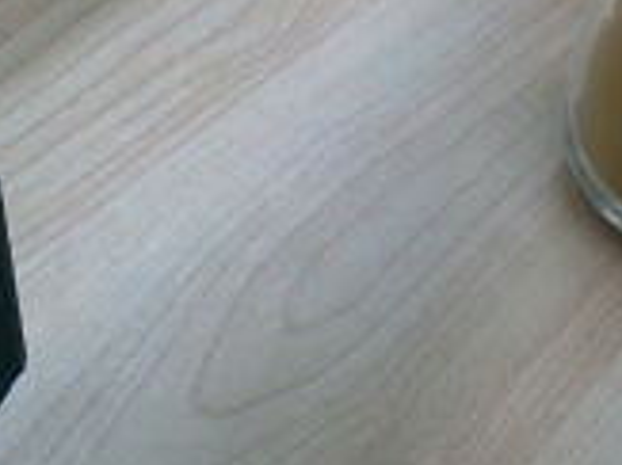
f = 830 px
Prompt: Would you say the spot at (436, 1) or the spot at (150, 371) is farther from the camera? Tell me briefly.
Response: It would be the spot at (436, 1).

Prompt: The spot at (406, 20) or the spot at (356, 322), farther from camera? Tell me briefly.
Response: The spot at (406, 20) sits farther back.

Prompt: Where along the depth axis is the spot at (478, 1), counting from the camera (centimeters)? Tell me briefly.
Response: Roughly 25.1 centimeters from the viewpoint.

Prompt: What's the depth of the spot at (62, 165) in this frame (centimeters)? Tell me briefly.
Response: About 22.9 centimeters from the camera.

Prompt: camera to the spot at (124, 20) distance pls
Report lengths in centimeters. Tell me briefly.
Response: Roughly 25.3 centimeters.

